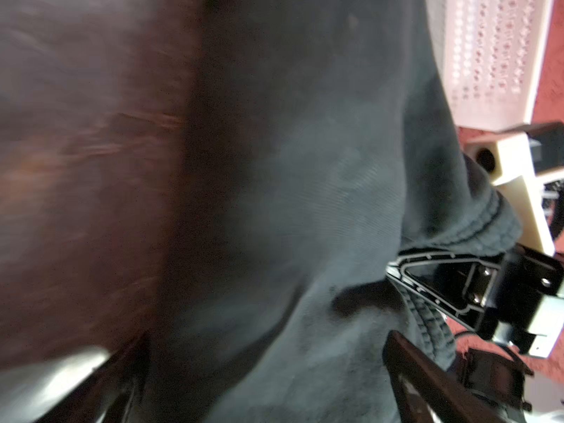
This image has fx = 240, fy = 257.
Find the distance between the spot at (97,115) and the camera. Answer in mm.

75 millimeters

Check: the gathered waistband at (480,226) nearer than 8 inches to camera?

yes

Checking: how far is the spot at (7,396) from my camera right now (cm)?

6.6 centimeters

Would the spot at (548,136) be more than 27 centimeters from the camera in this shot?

no

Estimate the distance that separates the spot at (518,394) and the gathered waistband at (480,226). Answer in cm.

40.8 centimeters

